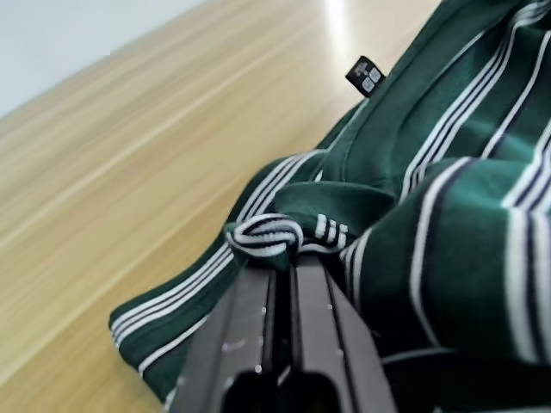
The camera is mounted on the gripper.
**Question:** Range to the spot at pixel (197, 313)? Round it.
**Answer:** roughly 11 centimeters

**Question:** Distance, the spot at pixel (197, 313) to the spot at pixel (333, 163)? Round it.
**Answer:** roughly 8 centimeters

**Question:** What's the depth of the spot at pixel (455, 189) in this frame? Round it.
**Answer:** roughly 6 centimeters

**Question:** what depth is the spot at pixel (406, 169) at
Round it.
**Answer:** roughly 9 centimeters

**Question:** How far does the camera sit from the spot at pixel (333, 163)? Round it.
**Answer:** roughly 11 centimeters

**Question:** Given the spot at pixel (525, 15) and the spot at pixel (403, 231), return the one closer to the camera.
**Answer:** the spot at pixel (403, 231)

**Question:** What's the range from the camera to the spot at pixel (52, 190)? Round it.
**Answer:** roughly 24 centimeters

